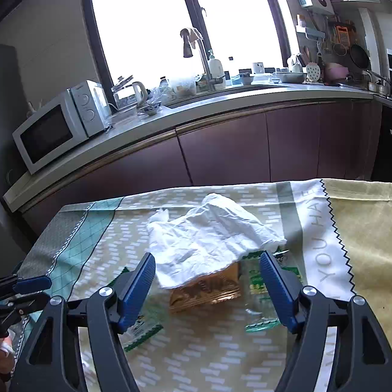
Please determine how far apart the microwave at (57,126) and the kettle at (130,93) are. Give it in millimeters. Digits only. 458
the depth at the crumpled sheet at (205,235) in millimeters? Digits only. 189
How much further from the camera does the counter at (235,96) appear to be than the foil packet at (205,291) in millimeters? Digits only. 438
